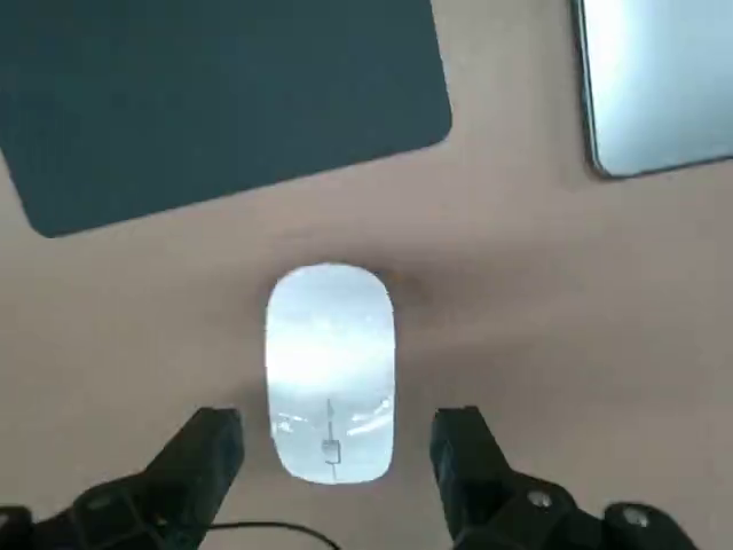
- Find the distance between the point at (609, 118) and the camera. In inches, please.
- 7 inches
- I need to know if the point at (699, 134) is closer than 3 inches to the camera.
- nope
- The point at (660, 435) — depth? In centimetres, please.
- 22 centimetres
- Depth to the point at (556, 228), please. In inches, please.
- 8 inches
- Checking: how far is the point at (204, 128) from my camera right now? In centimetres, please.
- 20 centimetres
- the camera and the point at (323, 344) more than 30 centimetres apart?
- nope
